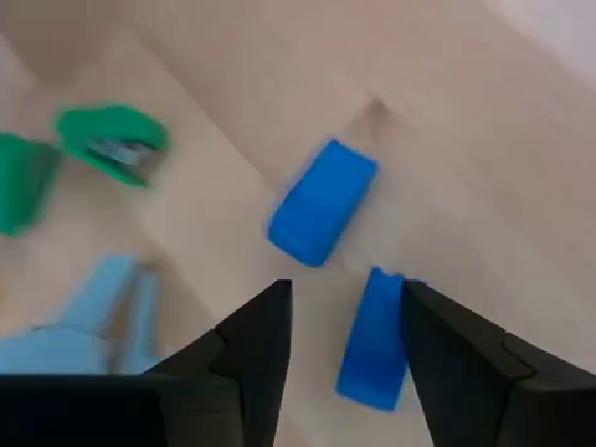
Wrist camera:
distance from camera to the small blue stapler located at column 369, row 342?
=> Roughly 0.110m.
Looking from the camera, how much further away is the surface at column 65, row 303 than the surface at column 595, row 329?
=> Roughly 0.048m.
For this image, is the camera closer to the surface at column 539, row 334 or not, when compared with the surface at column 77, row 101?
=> Yes.
